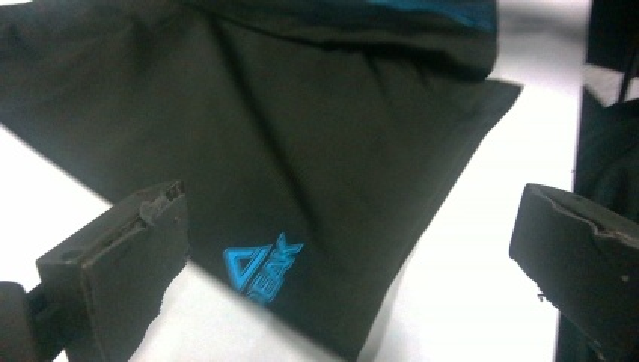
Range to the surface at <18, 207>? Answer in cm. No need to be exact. Looks like 15 cm.
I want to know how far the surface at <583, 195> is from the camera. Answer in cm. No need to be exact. It's 18 cm away.
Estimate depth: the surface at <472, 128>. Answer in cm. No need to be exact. I'd say 20 cm.
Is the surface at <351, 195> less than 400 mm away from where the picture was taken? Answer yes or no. Yes
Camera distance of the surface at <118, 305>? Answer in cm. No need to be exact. About 6 cm from the camera.
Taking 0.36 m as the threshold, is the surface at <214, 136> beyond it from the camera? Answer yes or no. No
